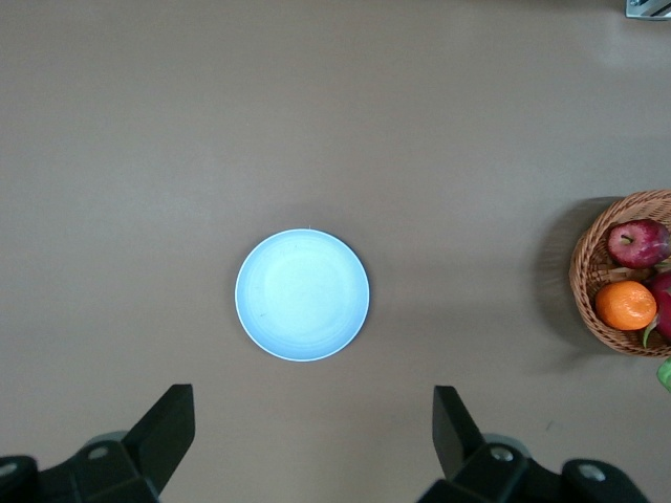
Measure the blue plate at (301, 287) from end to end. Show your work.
True size ≈ 19.8 cm
Edges: (235, 295), (368, 295)
Size in pixels = 368 - 235 = 133 px
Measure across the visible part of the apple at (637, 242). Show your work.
True size ≈ 6.9 cm
Edges: (635, 220), (641, 268)
Size in pixels = √((641 - 635)² + (268 - 220)²) = 48 px
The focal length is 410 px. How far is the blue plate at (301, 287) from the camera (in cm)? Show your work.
Depth = focal length · true size / size in pixels = 410 · 19.8 / 133 = 61.0 cm
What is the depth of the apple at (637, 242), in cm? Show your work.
Depth = focal length · true size / size in pixels = 410 · 6.9 / 48 = 58.9 cm
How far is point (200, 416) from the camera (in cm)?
63.2
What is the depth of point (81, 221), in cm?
60.6
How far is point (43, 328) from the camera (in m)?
0.613
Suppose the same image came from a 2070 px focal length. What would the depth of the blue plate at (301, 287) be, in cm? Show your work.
Depth = focal length · true size / size in pixels = 2070 · 19.8 / 133 = 308.2 cm
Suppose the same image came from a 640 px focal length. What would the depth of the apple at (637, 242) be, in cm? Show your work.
Depth = focal length · true size / size in pixels = 640 · 6.9 / 48 = 92.0 cm
